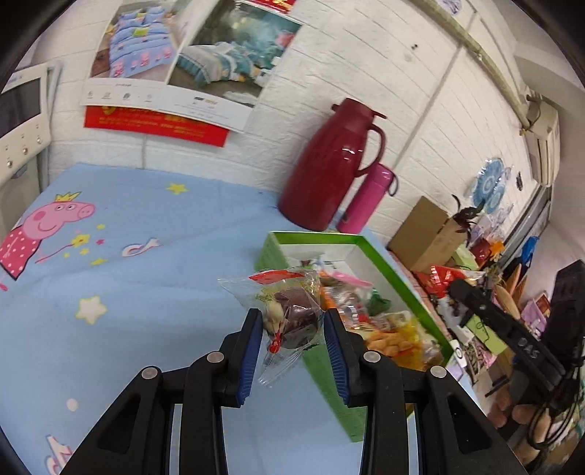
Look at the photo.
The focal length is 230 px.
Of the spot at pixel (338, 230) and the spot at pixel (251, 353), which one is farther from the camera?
The spot at pixel (338, 230) is the farther one.
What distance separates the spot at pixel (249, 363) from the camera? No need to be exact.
Around 8 cm.
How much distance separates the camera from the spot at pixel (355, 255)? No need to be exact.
About 43 cm from the camera.
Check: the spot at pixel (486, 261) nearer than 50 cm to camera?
No.
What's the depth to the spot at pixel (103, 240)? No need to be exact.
Its depth is about 24 cm.
